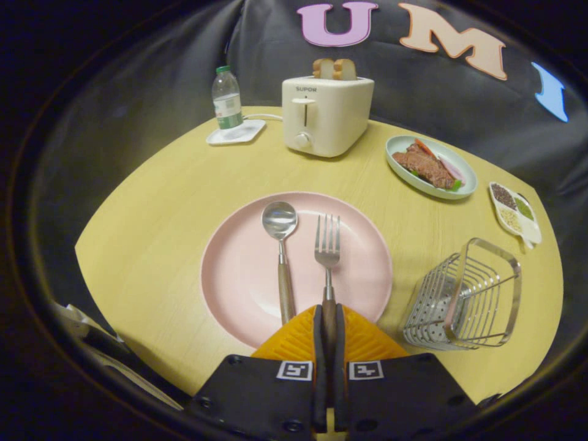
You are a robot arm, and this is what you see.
Need depth of pixel (343,264) from the camera. Report lengths in millimeters.
=> 212 mm
is there a spoon here
(yes/no)
=> Yes
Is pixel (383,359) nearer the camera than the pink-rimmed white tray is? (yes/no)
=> No pink-rimmed white tray in this image
Is a cream toaster visible? (yes/no)
=> Yes
How far from the camera would you say pixel (234,305) is? Report lengths in millimeters.
=> 189 mm
